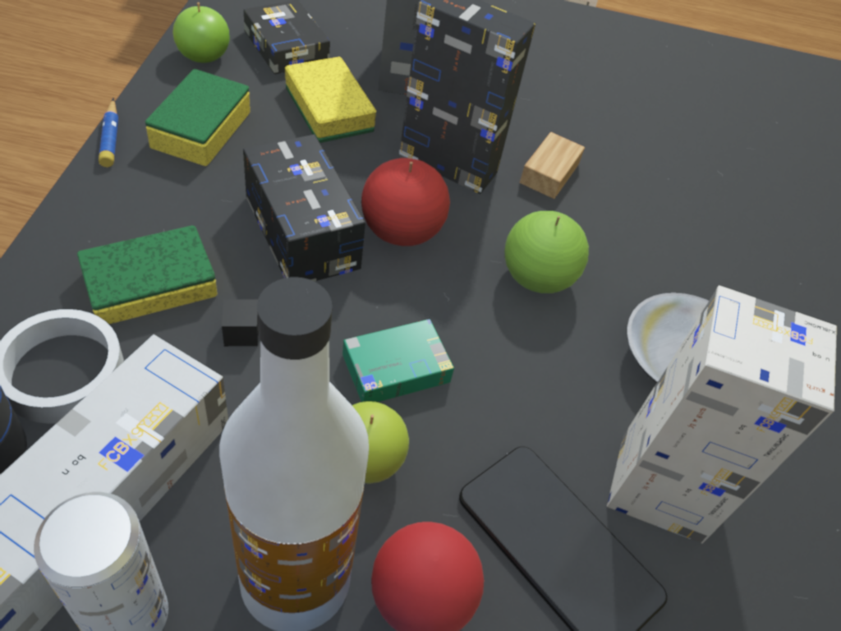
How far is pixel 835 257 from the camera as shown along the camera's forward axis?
830 millimetres

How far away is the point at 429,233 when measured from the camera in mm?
732

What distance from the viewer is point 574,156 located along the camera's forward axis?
33.12 inches

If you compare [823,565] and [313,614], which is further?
[823,565]

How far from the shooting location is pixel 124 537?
425 millimetres

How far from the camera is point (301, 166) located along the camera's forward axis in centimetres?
72.7

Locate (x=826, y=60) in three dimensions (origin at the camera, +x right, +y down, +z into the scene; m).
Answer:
(0.542, -0.340, 1.070)

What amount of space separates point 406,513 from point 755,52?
0.817 meters

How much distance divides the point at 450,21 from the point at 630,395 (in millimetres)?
362

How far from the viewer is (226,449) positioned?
39.8 cm

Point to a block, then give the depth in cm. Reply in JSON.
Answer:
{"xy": [240, 323], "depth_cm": 65.2}

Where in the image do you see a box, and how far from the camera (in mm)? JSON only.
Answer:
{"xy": [285, 34], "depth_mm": 905}

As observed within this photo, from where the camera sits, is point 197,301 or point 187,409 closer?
point 187,409

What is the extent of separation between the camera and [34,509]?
49.7 cm

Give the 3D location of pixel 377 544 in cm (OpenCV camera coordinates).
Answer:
(-3.1, 16.5, 58.0)

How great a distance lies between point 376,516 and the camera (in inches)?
23.34

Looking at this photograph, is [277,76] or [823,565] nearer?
[823,565]

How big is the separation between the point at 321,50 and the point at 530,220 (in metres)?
0.362

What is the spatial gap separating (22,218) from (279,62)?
881 mm
